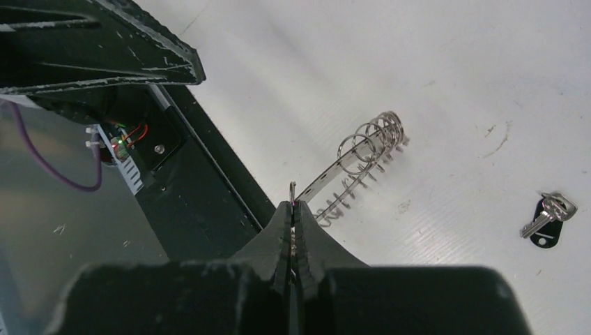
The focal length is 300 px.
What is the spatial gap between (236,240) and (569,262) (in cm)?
34.4

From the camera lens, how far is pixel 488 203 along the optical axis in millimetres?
300

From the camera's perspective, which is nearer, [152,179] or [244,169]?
[244,169]

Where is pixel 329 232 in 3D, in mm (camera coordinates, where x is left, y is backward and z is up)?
(-39, -348, -72)

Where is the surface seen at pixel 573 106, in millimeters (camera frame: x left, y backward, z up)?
(-268, -288, 61)

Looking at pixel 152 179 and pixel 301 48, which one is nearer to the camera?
pixel 301 48

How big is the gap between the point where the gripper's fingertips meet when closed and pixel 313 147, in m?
0.22

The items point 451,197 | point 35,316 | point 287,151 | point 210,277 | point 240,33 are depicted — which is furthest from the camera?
point 35,316

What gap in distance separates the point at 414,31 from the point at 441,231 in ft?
0.75

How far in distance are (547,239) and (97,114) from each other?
20.56 inches

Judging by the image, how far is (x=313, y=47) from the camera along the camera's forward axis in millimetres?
384

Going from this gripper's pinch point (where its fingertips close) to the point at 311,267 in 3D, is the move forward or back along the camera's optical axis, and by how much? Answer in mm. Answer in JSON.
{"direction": "back", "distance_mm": 78}

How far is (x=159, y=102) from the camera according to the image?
45.5 centimetres

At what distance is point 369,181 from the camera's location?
13.39 inches

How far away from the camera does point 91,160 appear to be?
483 mm

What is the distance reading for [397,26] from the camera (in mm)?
353

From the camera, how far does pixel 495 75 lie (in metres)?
0.31

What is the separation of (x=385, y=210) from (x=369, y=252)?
0.05 metres

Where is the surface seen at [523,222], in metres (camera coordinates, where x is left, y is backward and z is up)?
(-0.220, -0.288, -0.050)

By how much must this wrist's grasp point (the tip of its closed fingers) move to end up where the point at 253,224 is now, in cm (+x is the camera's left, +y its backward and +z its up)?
(5.3, -23.1, -5.1)

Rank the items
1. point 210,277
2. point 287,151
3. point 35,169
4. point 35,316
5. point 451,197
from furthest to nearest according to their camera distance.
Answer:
point 35,169
point 35,316
point 287,151
point 451,197
point 210,277

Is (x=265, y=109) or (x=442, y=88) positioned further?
(x=265, y=109)

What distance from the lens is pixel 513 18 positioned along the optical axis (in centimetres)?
31.5

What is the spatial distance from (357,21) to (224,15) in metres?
0.20

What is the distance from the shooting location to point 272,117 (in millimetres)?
389

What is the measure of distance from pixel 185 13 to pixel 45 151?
34.4 cm

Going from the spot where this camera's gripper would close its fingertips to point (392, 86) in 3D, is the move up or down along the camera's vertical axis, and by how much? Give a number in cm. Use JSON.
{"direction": "up", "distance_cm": 11.4}
